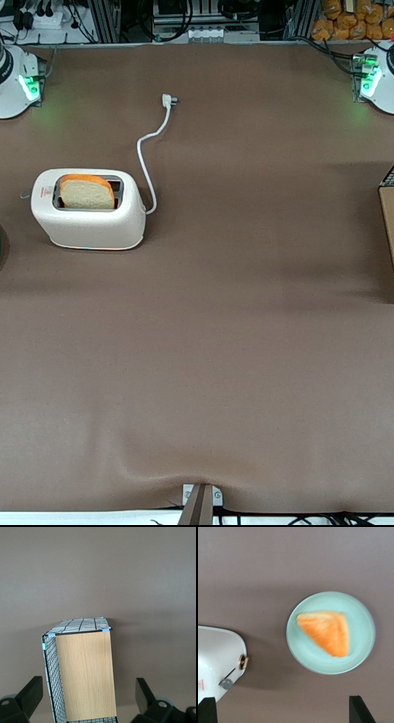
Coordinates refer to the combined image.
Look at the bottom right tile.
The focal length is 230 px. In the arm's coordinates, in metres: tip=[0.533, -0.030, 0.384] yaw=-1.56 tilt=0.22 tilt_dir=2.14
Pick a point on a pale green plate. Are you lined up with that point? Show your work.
Pale green plate: pixel (360, 652)
Spot straight below the gripper: (326, 600)
Error right in the picture ~ 0.084 m
Error up in the picture ~ -0.123 m
Picture right, in the arm's axes = (cos(yaw), sin(yaw)) = (cos(-1.56), sin(-1.56)) = (0.011, -1.000)
Picture up, in the arm's axes = (-sin(yaw), cos(yaw)) = (1.000, 0.011)
Move = error right * picture right + error up * picture up = 0.084 * (0.011, -1.000) + (-0.123) * (1.000, 0.011) = (-0.122, -0.085) m
Goal = tip + move = (0.533, -0.030) + (-0.122, -0.085) = (0.411, -0.115) m
Length of the move = sqrt((-0.122)**2 + (-0.085)**2) = 0.149 m
Lined up (within 0.02 m)? 0.149 >= 0.02, so no
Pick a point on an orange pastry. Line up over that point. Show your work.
Orange pastry: pixel (325, 631)
Spot straight below the gripper: (326, 600)
Error right in the picture ~ 0.001 m
Error up in the picture ~ -0.062 m
Picture right, in the arm's axes = (cos(yaw), sin(yaw)) = (cos(-1.56), sin(-1.56)) = (0.011, -1.000)
Picture up, in the arm's axes = (-sin(yaw), cos(yaw)) = (1.000, 0.011)
Move = error right * picture right + error up * picture up = 0.001 * (0.011, -1.000) + (-0.062) * (1.000, 0.011) = (-0.062, -0.002) m
Goal = tip + move = (0.533, -0.030) + (-0.062, -0.002) = (0.471, -0.032) m
Length of the move = sqrt((-0.062)**2 + (-0.002)**2) = 0.062 m
Lined up before moving (within 0.02 m)? 0.062 >= 0.02, so no
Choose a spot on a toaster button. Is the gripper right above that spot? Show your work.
Toaster button: pixel (226, 683)
Spot straight below the gripper: (326, 600)
Error right in the picture ~ -0.190 m
Error up in the picture ~ -0.148 m
Picture right, in the arm's axes = (cos(yaw), sin(yaw)) = (cos(-1.56), sin(-1.56)) = (0.011, -1.000)
Picture up, in the arm's axes = (-sin(yaw), cos(yaw)) = (1.000, 0.011)
Move = error right * picture right + error up * picture up = -0.190 * (0.011, -1.000) + (-0.148) * (1.000, 0.011) = (-0.150, 0.188) m
Goal = tip + move = (0.533, -0.030) + (-0.150, 0.188) = (0.383, 0.158) m
Length of the move = sqrt((-0.150)**2 + 0.188**2) = 0.241 m
Lined up (within 0.02 m)? 0.241 >= 0.02, so no
